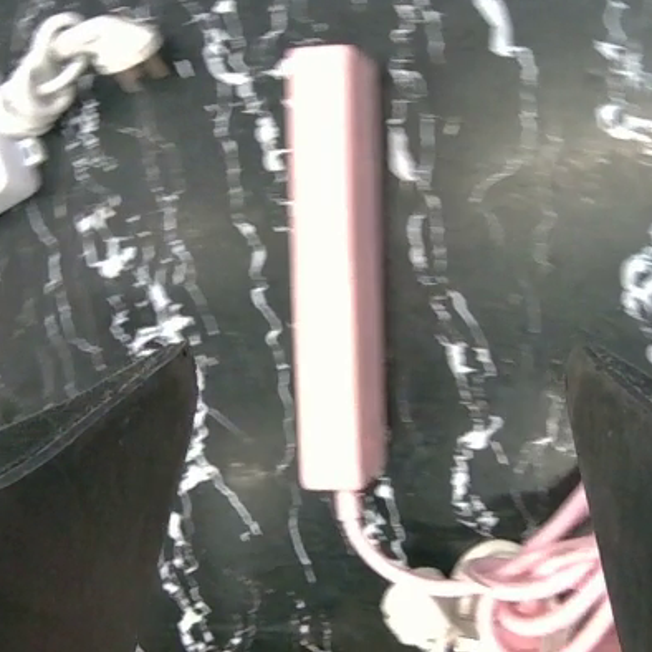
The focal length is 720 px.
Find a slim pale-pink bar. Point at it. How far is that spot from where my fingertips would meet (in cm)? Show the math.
Where the fingertips would meet: pixel (379, 357), depth ≈ 14.9 cm
Slim pale-pink bar: pixel (331, 80), depth ≈ 31.4 cm
Ahead = object depth − fingertip depth = 31.4 − 14.9 = 16.5 cm
Right of the fingertips ≈ -2.3 cm
Down from the fingertips ≈ -10.0 cm
Total distance = √(ahead² + right² + down²) = √(16.5² + (-2.3)² + (-10.0)²) = 19.4 cm
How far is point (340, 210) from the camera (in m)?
0.317
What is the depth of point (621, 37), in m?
0.314
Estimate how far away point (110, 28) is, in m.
0.362
